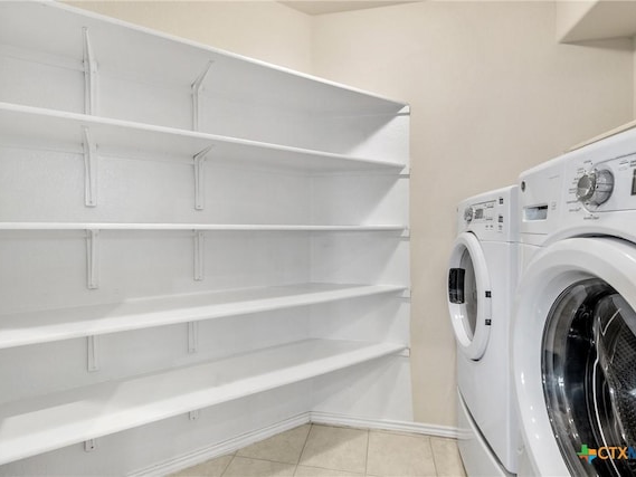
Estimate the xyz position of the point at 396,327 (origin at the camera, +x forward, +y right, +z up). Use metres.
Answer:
(2.04, 0.45, -0.51)

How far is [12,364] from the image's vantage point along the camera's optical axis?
1.29 meters

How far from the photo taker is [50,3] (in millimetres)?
1045

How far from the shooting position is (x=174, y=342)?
5.42 feet

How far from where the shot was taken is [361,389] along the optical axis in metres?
2.06

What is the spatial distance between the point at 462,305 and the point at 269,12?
184 centimetres

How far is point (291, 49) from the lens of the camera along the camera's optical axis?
2024 millimetres

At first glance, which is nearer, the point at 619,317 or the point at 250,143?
the point at 619,317

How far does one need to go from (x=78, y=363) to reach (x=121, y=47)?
1.23 metres

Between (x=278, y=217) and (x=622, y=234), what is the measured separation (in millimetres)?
1596

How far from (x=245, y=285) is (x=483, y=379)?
1182mm

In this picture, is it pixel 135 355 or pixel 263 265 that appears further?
pixel 263 265

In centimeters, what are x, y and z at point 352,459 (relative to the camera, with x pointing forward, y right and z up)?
(175, 17, -109)

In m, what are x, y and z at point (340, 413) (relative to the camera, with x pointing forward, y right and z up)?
(2.07, 0.13, -1.02)

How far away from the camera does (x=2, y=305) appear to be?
1.28m

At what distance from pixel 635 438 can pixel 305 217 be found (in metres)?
1.64

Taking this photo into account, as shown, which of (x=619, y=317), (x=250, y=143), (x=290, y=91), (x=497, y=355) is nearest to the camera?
(x=619, y=317)

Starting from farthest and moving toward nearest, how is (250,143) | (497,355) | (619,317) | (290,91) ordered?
(290,91)
(250,143)
(497,355)
(619,317)

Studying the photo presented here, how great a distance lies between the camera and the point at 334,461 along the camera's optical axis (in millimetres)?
1725

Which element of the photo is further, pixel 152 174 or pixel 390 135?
pixel 390 135

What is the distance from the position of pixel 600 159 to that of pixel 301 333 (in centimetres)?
173

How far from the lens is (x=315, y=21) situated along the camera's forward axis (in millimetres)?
2092

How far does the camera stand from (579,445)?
2.52 ft
